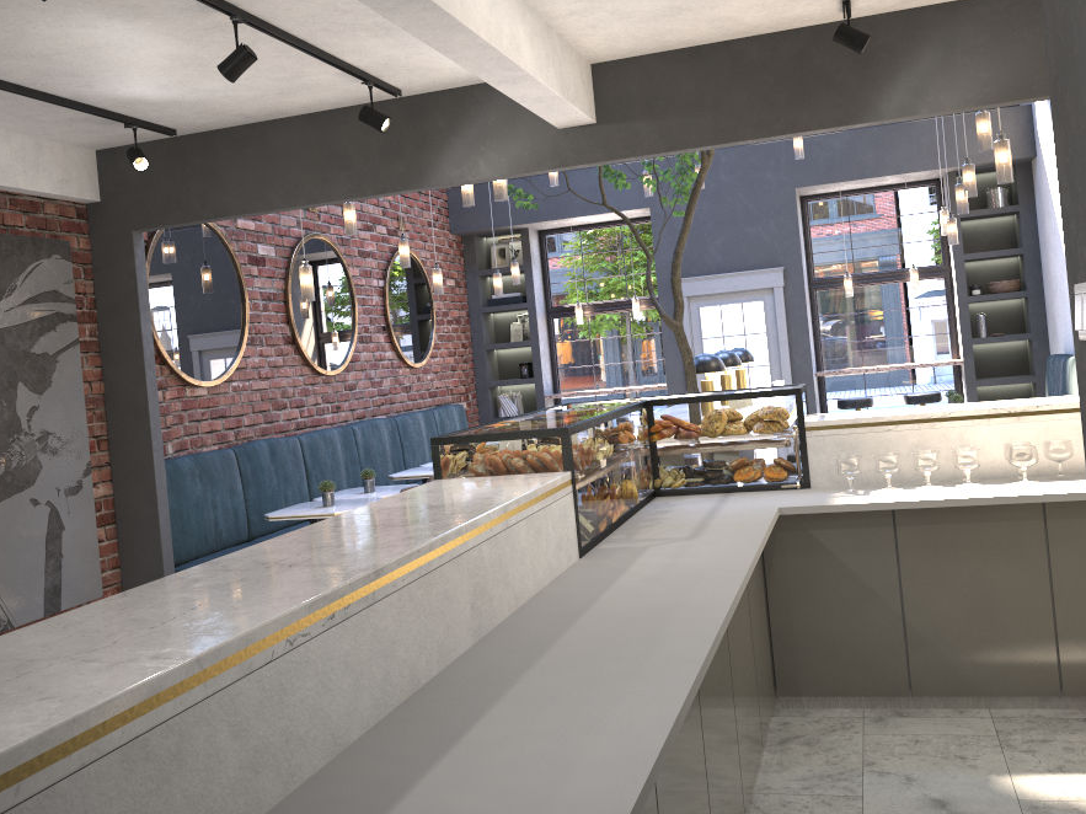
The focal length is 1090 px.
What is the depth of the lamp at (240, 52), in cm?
419.9
